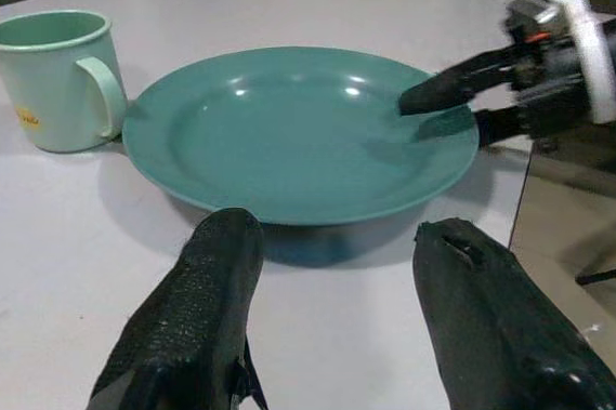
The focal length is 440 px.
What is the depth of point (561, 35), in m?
0.238
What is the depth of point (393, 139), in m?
0.314
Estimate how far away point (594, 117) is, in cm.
24.0
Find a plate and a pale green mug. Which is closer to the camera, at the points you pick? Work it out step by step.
Plate: at (289, 134), depth ≈ 32.1 cm
Pale green mug: at (53, 56), depth ≈ 27.2 cm
Compare the depths: 27.2 < 32.1
Closer to the camera: pale green mug
